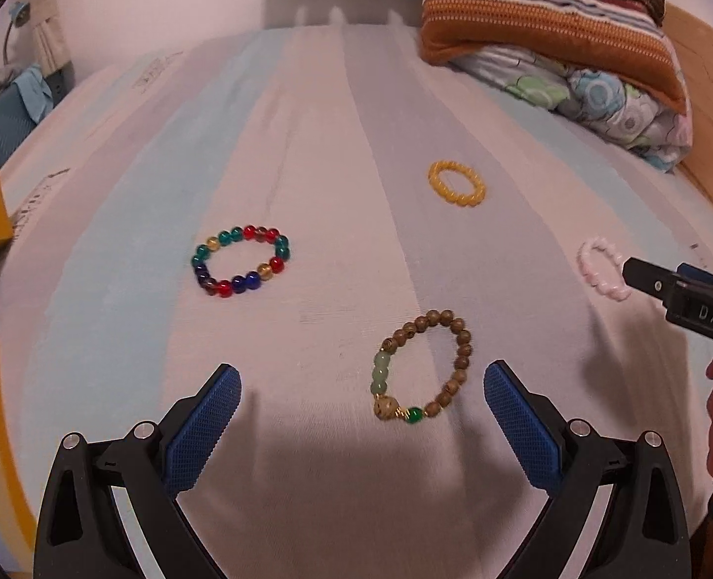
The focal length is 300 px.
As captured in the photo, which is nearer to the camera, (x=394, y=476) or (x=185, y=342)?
(x=394, y=476)

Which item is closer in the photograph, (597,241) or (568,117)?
(597,241)

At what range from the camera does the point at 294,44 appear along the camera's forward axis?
58.3 cm

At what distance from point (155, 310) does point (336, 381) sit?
0.127 metres

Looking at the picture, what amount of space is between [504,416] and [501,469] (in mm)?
69

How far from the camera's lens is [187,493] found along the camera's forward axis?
110 mm

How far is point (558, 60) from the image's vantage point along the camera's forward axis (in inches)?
16.28

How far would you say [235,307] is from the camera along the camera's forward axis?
174mm

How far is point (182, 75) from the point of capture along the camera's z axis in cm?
49.3

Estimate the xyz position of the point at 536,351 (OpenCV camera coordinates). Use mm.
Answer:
(115, 40, 168)

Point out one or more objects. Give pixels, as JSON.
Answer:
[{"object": "wooden bracelet", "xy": [423, 366]}]

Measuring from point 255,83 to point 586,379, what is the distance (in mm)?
617

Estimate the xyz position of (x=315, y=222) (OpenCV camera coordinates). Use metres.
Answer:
(-0.030, -0.050, 0.221)

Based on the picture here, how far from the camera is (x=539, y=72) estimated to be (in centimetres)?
45.9

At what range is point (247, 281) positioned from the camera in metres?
0.180

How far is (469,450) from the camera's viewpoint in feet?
0.440

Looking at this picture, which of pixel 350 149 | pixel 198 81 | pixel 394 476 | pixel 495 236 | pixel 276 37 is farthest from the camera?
pixel 276 37

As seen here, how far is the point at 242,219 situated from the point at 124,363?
0.448 feet
